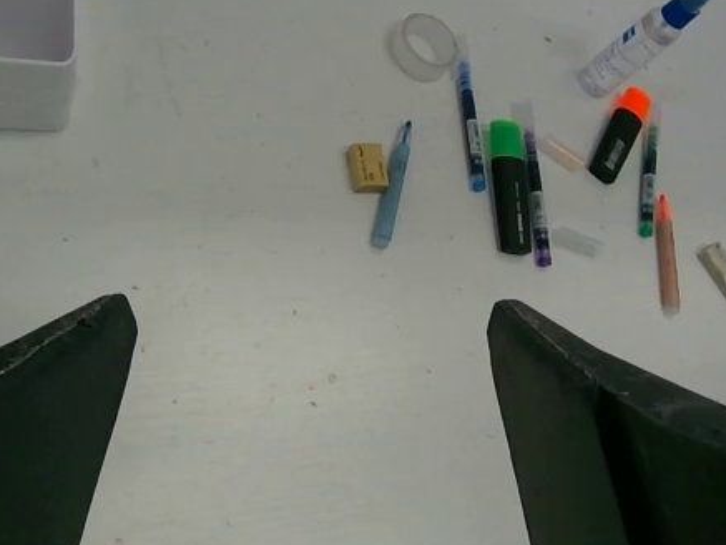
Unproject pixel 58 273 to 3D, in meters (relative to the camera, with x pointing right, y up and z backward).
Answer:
(-0.168, -0.001, -0.351)

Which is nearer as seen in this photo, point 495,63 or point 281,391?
point 281,391

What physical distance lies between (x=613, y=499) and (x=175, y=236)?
0.33 metres

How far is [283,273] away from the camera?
40.4 cm

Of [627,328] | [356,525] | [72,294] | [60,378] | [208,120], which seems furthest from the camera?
[627,328]

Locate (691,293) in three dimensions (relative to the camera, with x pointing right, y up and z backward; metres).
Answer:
(0.267, -0.016, -0.542)

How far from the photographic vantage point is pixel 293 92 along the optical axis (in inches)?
17.77

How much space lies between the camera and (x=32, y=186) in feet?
1.18

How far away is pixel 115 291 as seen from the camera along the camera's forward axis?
360 millimetres

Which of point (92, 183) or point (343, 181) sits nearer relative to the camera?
point (92, 183)

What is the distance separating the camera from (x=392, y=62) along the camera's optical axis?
1.631 feet

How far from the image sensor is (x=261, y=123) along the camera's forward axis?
1.420 feet

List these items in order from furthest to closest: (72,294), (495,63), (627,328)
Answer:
(495,63), (627,328), (72,294)

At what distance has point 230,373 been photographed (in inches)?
14.62

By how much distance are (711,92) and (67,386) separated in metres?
0.70

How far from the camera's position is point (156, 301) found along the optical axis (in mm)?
367

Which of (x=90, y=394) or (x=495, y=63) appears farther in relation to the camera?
(x=495, y=63)

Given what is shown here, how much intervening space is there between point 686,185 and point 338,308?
0.36m

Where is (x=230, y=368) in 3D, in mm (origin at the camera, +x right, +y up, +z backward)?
(-76, -54, -372)

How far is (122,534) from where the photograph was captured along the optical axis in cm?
32.4

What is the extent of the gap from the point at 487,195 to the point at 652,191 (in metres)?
0.16

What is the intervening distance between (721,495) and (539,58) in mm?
556

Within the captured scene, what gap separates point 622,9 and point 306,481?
544 mm
